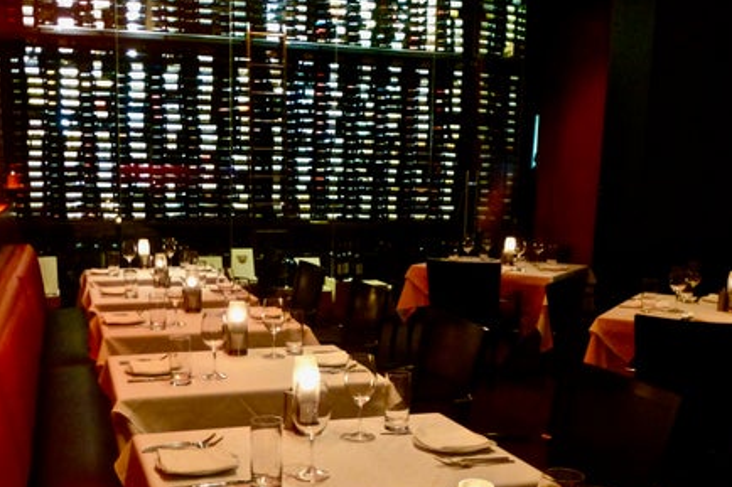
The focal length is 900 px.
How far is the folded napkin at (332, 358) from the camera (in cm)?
347.7
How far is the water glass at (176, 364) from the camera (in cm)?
312.1
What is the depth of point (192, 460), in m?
2.15
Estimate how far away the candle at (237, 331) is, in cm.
349.4
